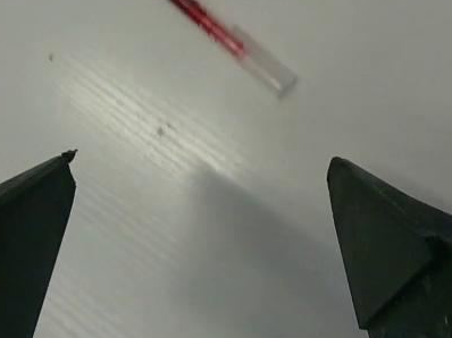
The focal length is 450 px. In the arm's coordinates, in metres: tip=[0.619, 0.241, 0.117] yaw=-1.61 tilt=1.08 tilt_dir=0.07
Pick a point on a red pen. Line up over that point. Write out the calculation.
Red pen: pixel (245, 51)
Where the gripper would land: (240, 181)
Gap right in the picture ≈ 0.004 m
Gap up in the picture ≈ 0.070 m
Picture right, in the arm's axes = (cos(yaw), sin(yaw)) = (cos(-1.61), sin(-1.61)) = (-0.039, -0.999)
Picture up, in the arm's axes = (-sin(yaw), cos(yaw)) = (0.999, -0.039)
Move = gap right · picture right + gap up · picture up = 0.004 · (-0.039, -0.999) + 0.070 · (0.999, -0.039) = (0.070, -0.007) m
New position = tip + move = (0.619, 0.241) + (0.070, -0.007) = (0.689, 0.234) m
Distance to move = √(0.070² + (-0.007)²) = 0.070 m
Already lined up (within 0.02 m)? 0.070 ≥ 0.02, so no
